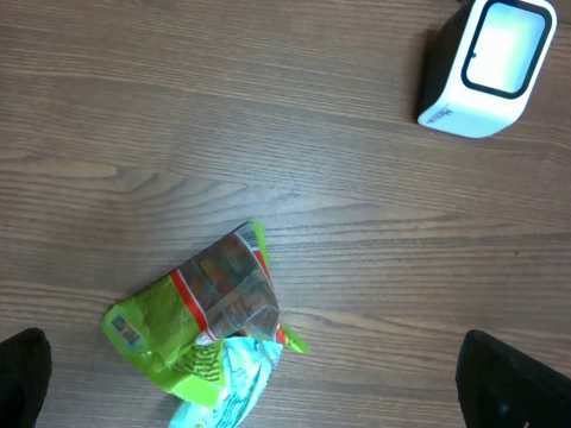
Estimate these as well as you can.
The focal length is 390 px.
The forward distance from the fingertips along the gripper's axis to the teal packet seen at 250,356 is 182 mm.
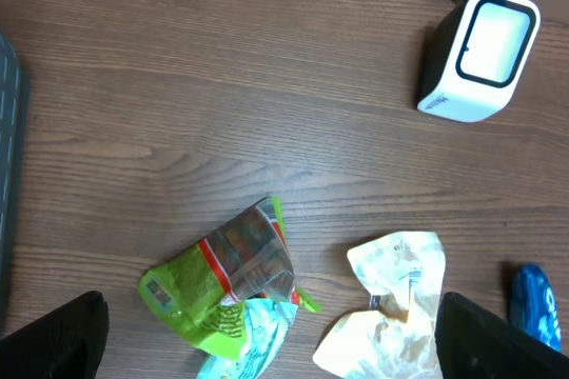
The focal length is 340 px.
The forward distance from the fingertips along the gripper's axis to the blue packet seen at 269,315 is 184 mm.
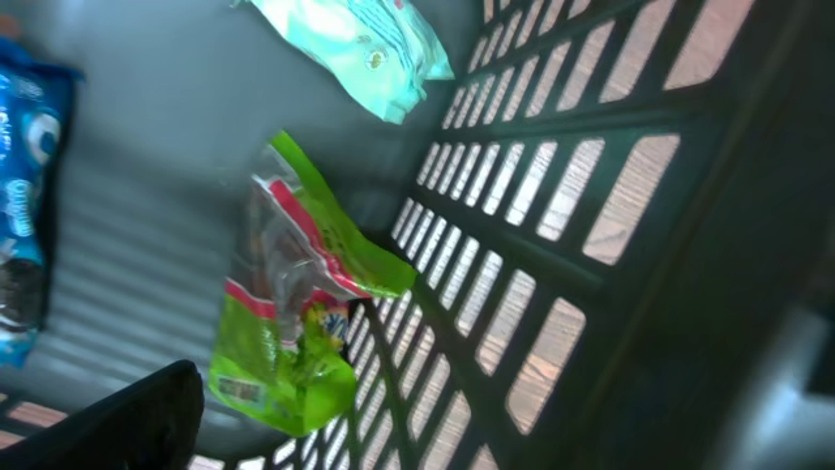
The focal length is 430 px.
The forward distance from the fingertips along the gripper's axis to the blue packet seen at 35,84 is 156 mm.
